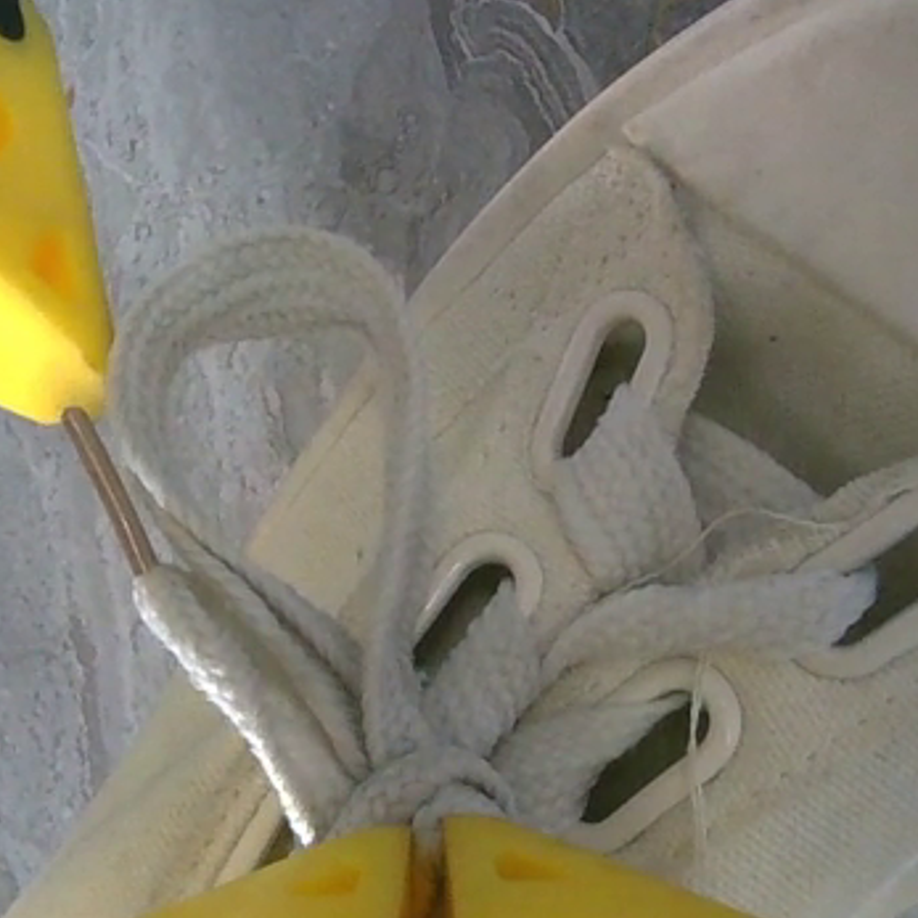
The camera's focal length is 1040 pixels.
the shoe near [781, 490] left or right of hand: right
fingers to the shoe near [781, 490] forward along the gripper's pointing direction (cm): 2.5
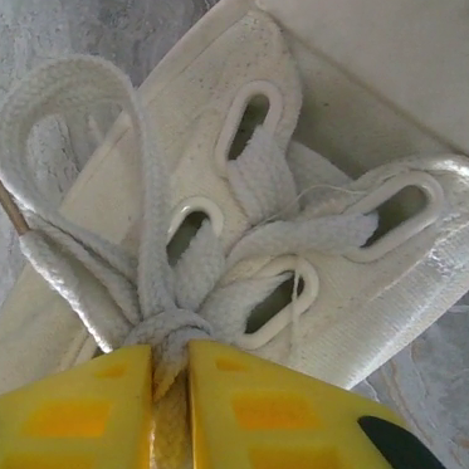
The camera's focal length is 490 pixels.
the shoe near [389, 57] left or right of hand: right
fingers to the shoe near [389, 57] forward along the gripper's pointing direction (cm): 3.4
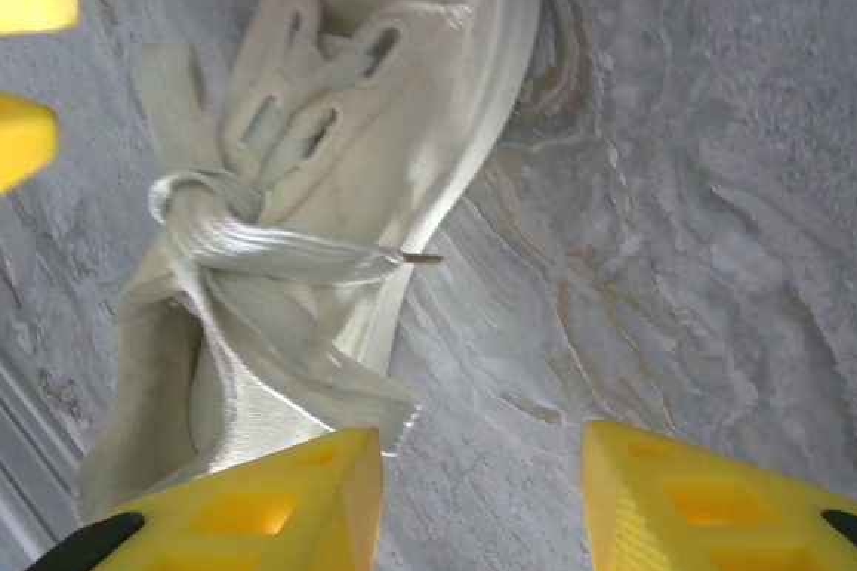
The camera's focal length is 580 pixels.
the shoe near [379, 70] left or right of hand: left
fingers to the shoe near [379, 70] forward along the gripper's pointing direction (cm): 10.9
